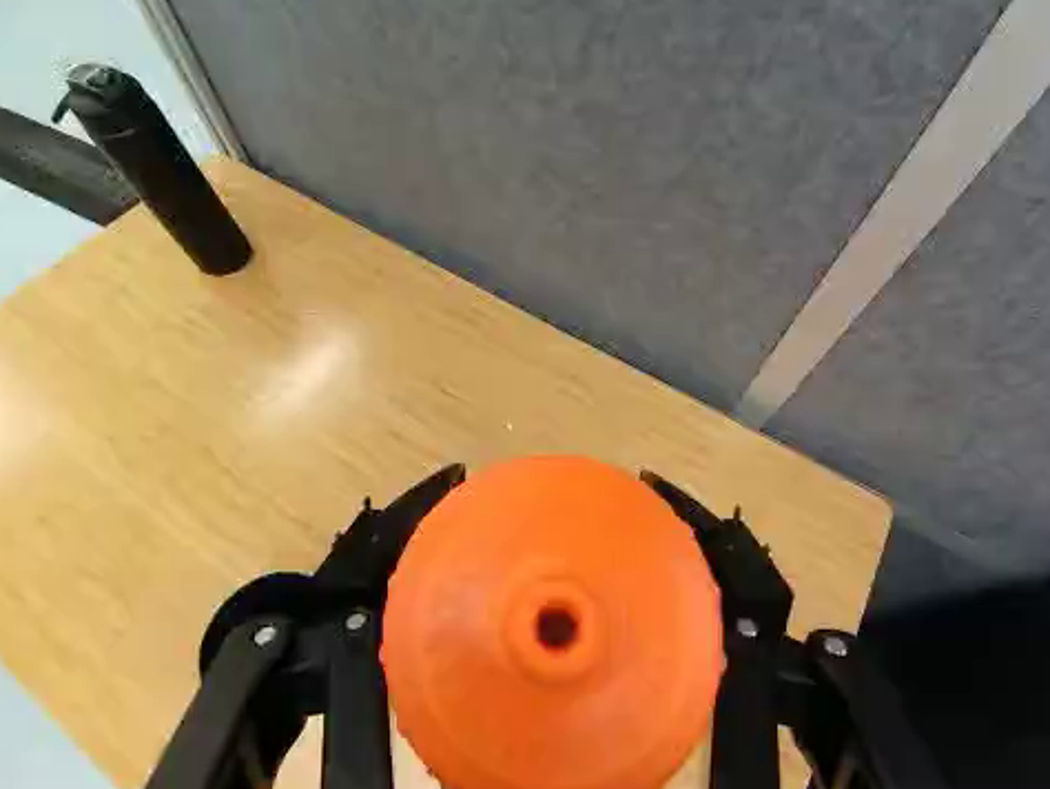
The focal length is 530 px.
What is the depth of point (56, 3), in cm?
238.1
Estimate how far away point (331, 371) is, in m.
0.641
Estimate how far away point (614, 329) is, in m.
0.661
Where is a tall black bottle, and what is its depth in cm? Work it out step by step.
Location: (153, 171)
Edges: (135, 188), (183, 143)
Apparent size = √((183 − 135)² + (188 − 143)²) = 66 px
Physical size ≈ 7.2 cm
Depth = focal length × physical size / apparent size = 530 × 7.2 / 66 = 57.8 cm
